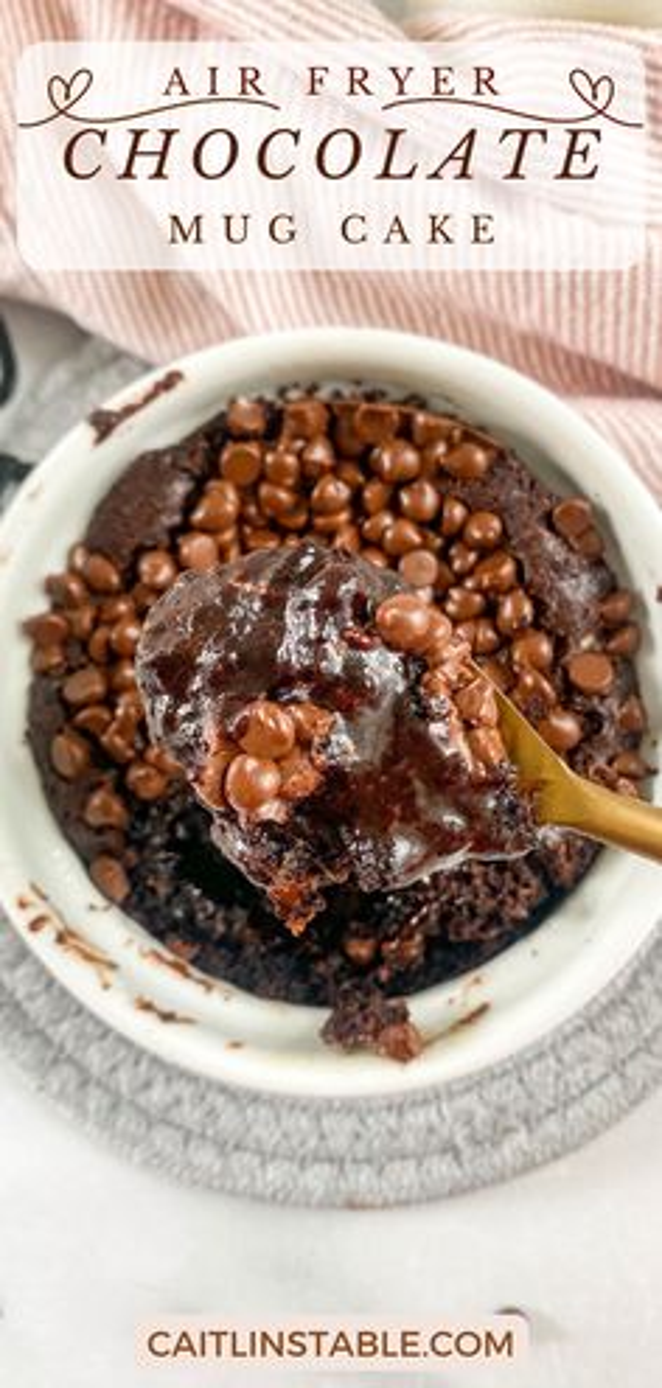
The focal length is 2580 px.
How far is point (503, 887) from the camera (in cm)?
36.6
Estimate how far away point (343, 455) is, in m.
0.376
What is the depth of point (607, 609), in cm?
36.8
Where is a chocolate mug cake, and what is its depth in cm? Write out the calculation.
Location: (438, 559)
Opposite edges: (225, 974), (427, 413)
Apparent size = √((427 - 225)² + (974 - 413)²) = 596 px
Real size ≈ 8.6 cm
Distance from the camera = focal length · real size / apparent size = 2580 · 8.6 / 596 = 37.2 cm
